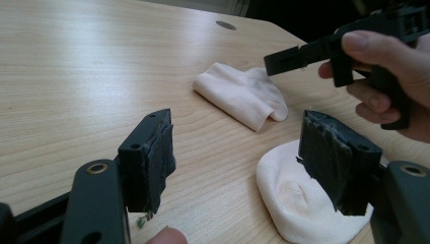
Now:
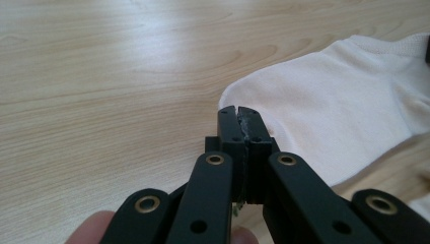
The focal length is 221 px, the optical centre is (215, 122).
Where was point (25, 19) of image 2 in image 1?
[39, 25]
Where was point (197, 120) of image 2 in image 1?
[173, 90]
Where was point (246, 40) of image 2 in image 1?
[204, 56]
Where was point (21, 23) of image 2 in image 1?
[36, 26]
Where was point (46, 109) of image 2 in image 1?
[62, 72]
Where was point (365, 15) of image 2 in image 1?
hidden
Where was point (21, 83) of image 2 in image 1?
[41, 57]
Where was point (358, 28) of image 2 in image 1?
hidden
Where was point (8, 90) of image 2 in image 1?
[32, 60]
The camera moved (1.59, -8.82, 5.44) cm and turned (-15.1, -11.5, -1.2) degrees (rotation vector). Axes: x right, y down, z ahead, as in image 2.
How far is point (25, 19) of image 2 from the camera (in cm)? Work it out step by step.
Same point in image 1: (39, 25)
Lens distortion: small
With the camera's turn undone = (39, 25) rotated by (15.1, 11.5, 1.2) degrees = (84, -39)
Shift in x = 84 - 25 = 59 px
Pixels from centre = 84 - 215 = -131 px
Depth = (focal length × move right - pixels from centre × move ahead) / shift = (221 × 1.59 - (-131) × 5.44) / 59 = (351.39 - (-712.64)) / 59 = 1064.03 / 59 = 18.0 cm
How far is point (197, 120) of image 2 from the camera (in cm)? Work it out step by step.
Same point in image 1: (173, 90)
Lens distortion: small
With the camera's turn undone = (173, 90) rotated by (15.1, 11.5, 1.2) degrees = (218, 27)
Shift in y = 27 - 120 = -93 px
Pixels from centre = 27 - 122 = -95 px
Depth = (focal length × move down - pixels from centre × move ahead) / shift = (221 × (-8.82) - (-95) × 5.44) / (-93) = (-1949.22 - (-516.8)) / (-93) = -1432.42 / (-93) = 15.4 cm
